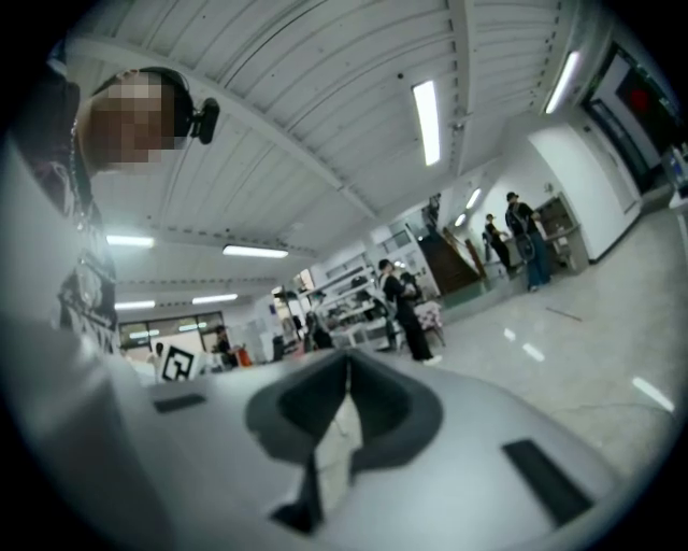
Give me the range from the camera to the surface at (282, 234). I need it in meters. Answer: 2.94
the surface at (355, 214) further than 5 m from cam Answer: no
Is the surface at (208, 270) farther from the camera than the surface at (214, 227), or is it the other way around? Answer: surface at (208, 270)
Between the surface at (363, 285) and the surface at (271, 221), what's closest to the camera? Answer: surface at (271, 221)
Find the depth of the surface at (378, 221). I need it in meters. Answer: 3.54
